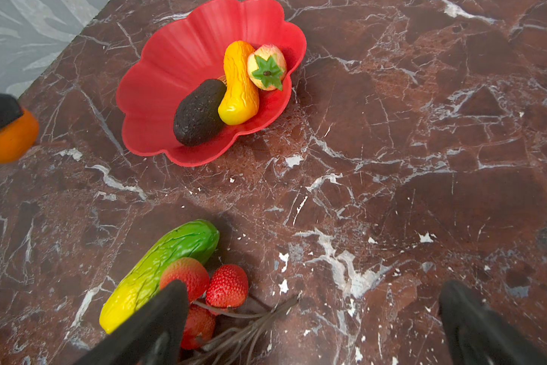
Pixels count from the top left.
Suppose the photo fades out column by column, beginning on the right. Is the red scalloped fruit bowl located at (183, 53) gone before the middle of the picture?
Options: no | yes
no
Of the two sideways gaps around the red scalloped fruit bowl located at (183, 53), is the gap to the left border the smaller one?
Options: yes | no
yes
